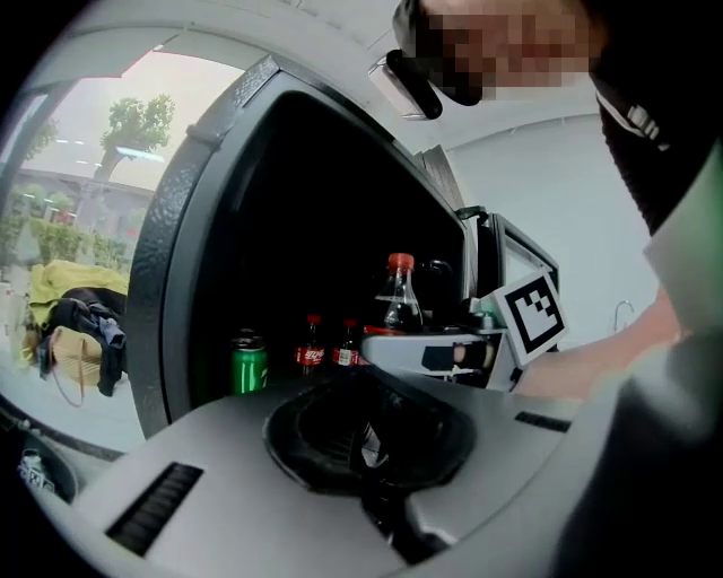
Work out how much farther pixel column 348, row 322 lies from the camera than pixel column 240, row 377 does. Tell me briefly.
Approximately 17.4 cm.
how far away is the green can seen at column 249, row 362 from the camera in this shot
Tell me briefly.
About 18.4 cm.
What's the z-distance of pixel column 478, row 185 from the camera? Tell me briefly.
135.2 cm from the camera.
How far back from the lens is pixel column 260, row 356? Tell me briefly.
Looks like 19.7 cm.
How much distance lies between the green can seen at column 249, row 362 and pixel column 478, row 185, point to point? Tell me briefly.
Straight line: 206.1 cm.
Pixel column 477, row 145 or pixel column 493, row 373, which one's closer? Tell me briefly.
The closer one is pixel column 493, row 373.
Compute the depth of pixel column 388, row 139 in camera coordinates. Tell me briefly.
Approximately 14.0 cm.
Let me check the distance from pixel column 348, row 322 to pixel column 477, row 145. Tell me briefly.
About 232.9 cm, straight-line.
